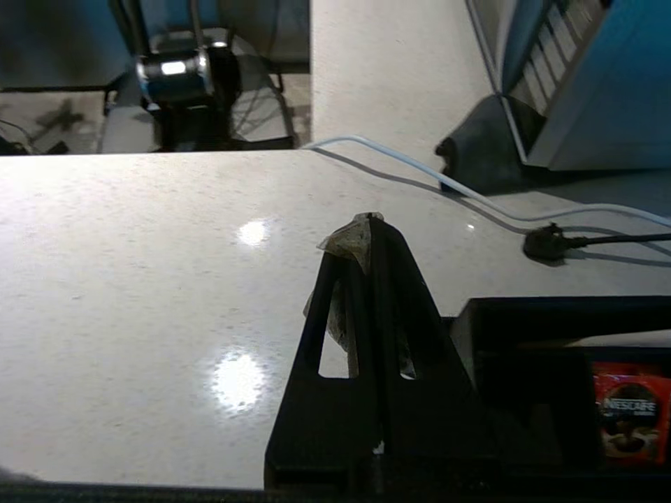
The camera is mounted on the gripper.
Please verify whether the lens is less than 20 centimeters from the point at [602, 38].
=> nope
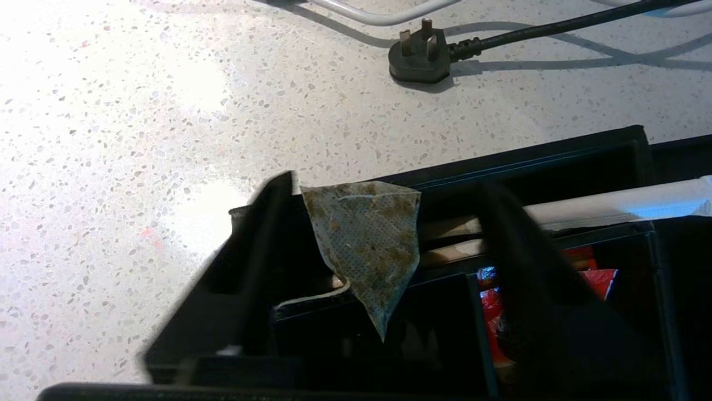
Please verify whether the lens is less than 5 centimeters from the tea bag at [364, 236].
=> nope
